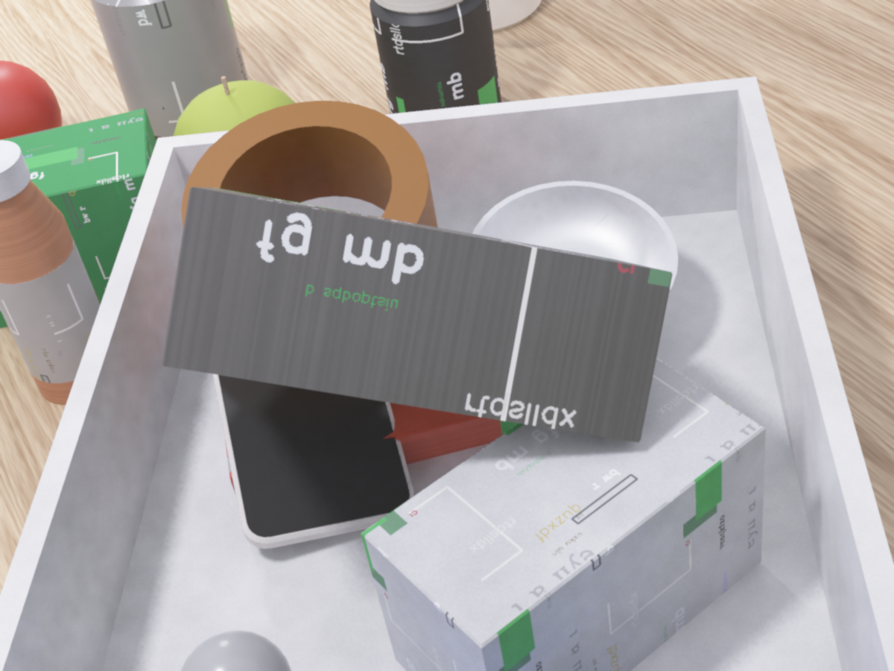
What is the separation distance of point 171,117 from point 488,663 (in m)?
0.479

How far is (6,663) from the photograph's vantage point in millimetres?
437

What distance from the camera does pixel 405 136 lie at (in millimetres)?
576

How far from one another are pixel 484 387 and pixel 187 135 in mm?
289

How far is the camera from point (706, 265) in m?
0.650

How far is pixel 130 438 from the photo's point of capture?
0.569m

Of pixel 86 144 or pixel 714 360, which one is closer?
pixel 714 360

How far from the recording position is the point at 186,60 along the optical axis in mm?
772

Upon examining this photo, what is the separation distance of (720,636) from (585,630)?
7.1 centimetres

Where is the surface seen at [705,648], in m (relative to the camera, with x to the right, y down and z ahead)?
(0.096, 0.116, 0.487)

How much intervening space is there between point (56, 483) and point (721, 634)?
256mm

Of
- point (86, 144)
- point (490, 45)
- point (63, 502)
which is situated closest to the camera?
point (63, 502)

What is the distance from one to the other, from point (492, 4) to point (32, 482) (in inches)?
16.79

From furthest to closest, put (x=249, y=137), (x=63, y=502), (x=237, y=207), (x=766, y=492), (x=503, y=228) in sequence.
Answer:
(x=503, y=228), (x=249, y=137), (x=766, y=492), (x=63, y=502), (x=237, y=207)

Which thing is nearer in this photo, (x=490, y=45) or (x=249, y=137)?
(x=249, y=137)

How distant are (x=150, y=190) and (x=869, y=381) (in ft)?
1.135

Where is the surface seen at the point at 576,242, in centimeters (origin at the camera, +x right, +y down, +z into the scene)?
(6.2, -4.4, 62.8)

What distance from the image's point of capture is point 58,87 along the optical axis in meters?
0.882

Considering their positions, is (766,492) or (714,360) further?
(714,360)

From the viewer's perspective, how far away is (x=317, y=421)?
56.7cm

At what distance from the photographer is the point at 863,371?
58.5cm

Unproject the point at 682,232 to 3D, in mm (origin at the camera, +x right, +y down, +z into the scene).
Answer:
(120, -53, 671)

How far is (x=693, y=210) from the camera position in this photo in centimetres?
68.0
